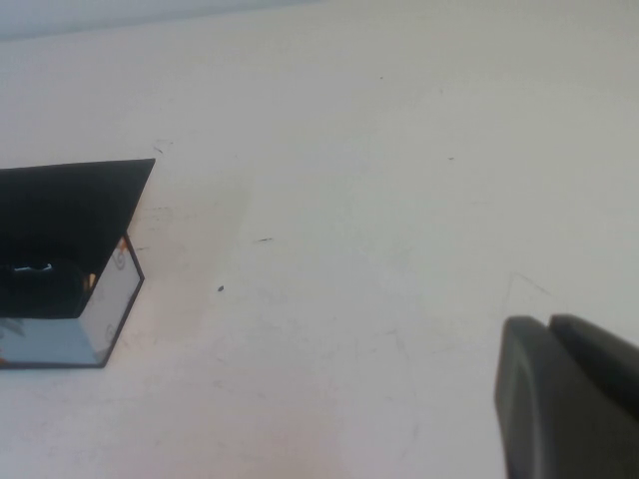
1. Estimate the extra distance from the camera to the spot at pixel [270, 102] compared with the spot at pixel [147, 332]. Use centimeters. Digits only.
19.8
2. Checking: how far is the case located at [69, 204] from my camera right now (centimeters)? Digits only.
35.2
3. Please give distance of the spot at pixel [157, 144] from the case located at [69, 204]. Use centimeters. Digits only.
14.3
4. Range to the spot at pixel [550, 185] (centimeters)? Digits only.
38.6
